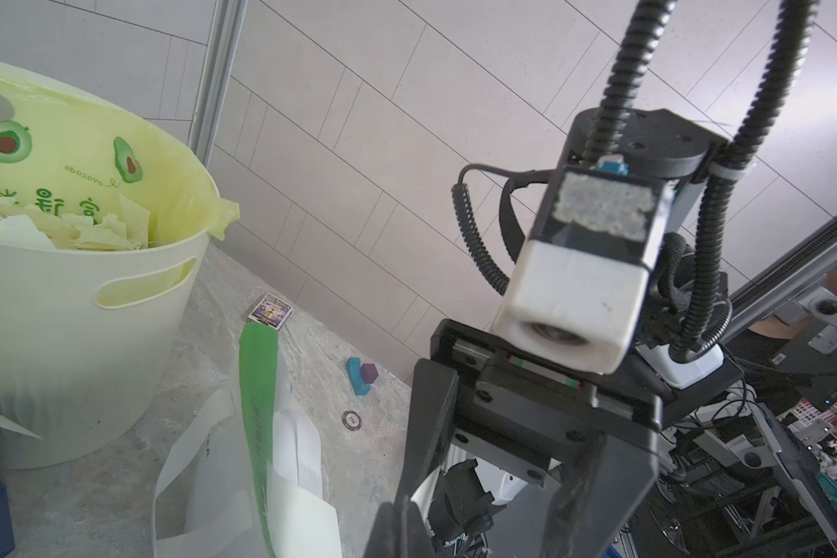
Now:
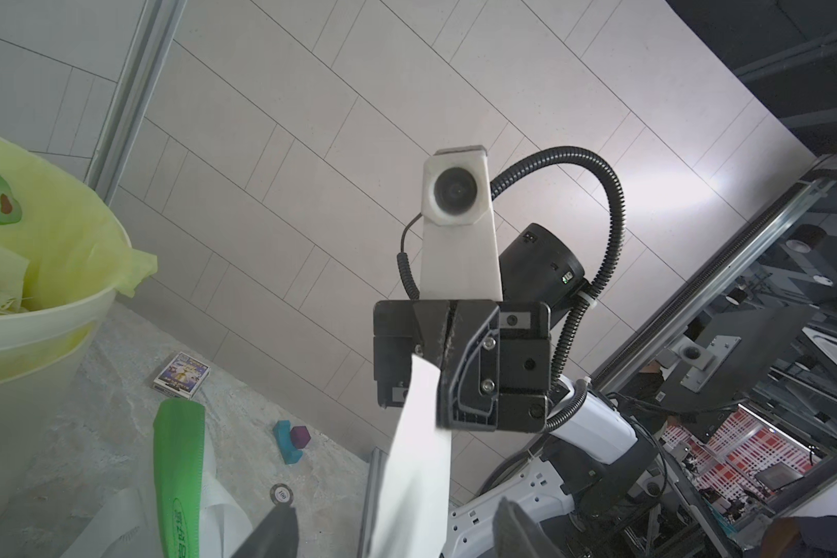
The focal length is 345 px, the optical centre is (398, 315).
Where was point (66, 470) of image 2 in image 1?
[188, 380]
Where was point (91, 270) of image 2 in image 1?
[191, 217]
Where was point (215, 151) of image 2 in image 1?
[290, 103]
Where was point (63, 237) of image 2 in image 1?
[171, 190]
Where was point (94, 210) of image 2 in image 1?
[190, 166]
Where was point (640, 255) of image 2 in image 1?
[767, 186]
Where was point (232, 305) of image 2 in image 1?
[311, 252]
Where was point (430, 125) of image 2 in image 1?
[502, 50]
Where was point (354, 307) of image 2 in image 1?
[420, 253]
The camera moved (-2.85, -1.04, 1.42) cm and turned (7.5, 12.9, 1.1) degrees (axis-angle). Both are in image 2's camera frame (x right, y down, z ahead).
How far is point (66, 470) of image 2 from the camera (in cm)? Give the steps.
In image 1: (188, 380)
Lens distortion: small, but non-square pixels can throw off triangulation
Depth ≈ 41.2 cm
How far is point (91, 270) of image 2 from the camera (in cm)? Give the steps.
In image 1: (191, 217)
Lens distortion: small
Without the rotation = (191, 217) rotated by (-7.5, -12.9, -1.1) degrees = (74, 256)
Disparity in x = 74 - 91 = -17 px
Pixels from centre = 74 - 398 = -324 px
Depth = (focal length * move right - pixels from centre * move ahead) / disparity = (345 * (-2.85) - (-324) * 1.42) / (-17) = (-983.25 - (-460.08)) / (-17) = -523.17 / (-17) = 30.8 cm
